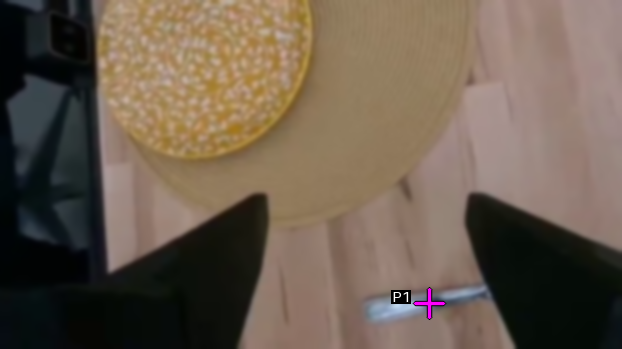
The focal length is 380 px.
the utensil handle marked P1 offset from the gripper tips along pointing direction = 153 millimetres.
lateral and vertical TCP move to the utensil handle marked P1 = 71 millimetres right and 181 millimetres down.
